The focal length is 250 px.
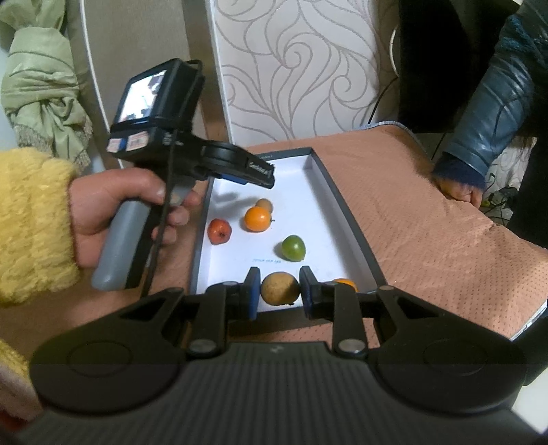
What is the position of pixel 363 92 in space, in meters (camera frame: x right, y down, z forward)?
(0.239, -0.338, 0.631)

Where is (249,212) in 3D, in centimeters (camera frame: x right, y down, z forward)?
(-3.7, 0.0, 32.0)

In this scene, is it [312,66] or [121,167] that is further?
[121,167]

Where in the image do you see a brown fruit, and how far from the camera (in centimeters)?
(280, 288), 12.7 centimeters

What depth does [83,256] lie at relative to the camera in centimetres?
15.5

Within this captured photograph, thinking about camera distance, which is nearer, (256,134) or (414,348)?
(414,348)

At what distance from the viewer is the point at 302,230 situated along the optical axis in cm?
32.4

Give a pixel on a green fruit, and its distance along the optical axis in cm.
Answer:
(293,248), 27.3 cm

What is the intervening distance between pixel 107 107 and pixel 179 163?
0.572m

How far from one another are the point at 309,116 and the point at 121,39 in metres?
0.558

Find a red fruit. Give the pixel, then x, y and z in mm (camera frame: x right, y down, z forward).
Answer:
[219, 231], at (-73, 23, 304)

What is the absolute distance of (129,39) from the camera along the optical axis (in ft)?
1.427

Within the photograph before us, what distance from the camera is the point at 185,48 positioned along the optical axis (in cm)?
47.7

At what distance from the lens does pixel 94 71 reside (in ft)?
1.506

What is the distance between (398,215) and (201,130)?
1.644 feet

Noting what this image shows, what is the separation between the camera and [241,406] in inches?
1.46

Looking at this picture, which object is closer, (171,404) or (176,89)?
(171,404)

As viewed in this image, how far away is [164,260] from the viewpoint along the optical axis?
304 mm

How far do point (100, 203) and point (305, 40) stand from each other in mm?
613

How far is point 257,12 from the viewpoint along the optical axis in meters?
0.485
